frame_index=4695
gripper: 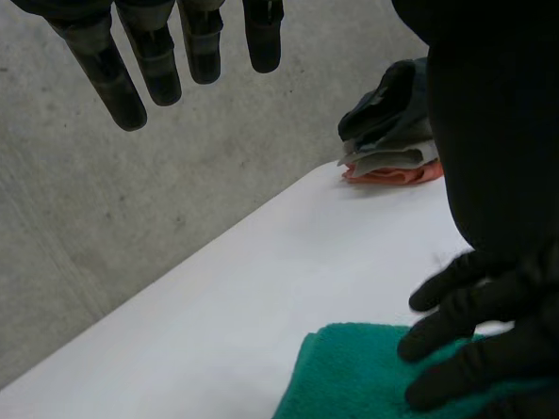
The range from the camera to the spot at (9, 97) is 56.7 centimeters.
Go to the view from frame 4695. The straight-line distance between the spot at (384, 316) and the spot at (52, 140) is 57.8 centimeters.
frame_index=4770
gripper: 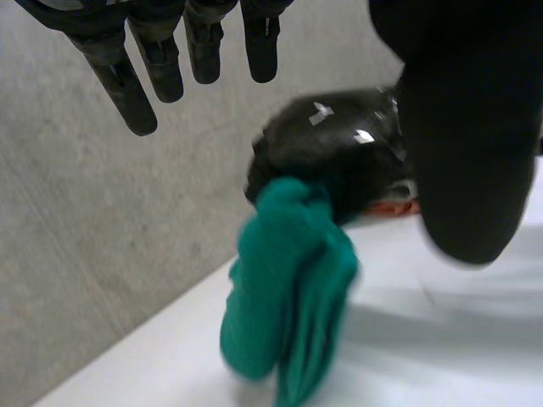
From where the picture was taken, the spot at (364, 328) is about 37.8 centimeters away.
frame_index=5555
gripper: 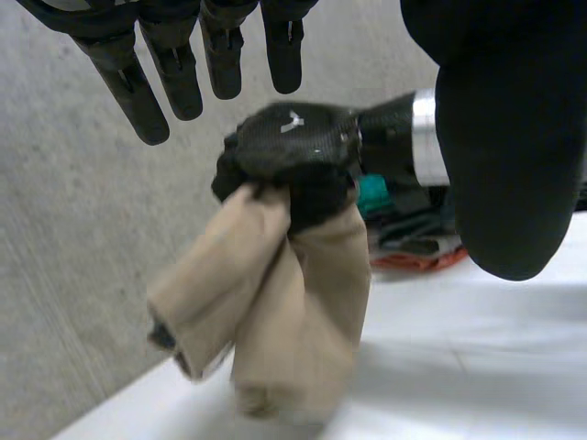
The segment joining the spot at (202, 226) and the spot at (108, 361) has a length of 29.8 centimeters.
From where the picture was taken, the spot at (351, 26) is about 118.8 centimeters away.
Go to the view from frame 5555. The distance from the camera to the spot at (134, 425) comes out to 48.4 centimeters.
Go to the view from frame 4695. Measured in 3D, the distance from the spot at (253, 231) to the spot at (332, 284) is 32.0 centimeters.
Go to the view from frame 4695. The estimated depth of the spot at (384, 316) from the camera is 35.1 centimeters.
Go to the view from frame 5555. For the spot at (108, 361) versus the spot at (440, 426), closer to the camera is the spot at (440, 426).
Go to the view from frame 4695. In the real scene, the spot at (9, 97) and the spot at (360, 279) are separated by 59.0 centimeters, point to point.
